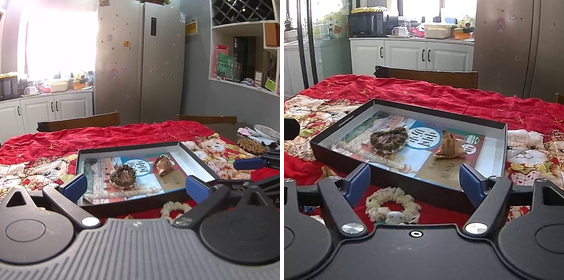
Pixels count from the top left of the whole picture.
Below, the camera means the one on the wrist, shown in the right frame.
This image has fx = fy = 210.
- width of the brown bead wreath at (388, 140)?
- The brown bead wreath at (388, 140) is roughly 0.065m across.
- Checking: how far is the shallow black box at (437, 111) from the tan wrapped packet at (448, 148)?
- Going straight from the shallow black box at (437, 111) to the tan wrapped packet at (448, 148) covers 0.127m.
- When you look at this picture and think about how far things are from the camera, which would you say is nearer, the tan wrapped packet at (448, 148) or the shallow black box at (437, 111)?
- Of the tan wrapped packet at (448, 148) and the shallow black box at (437, 111), the camera is closer to the tan wrapped packet.
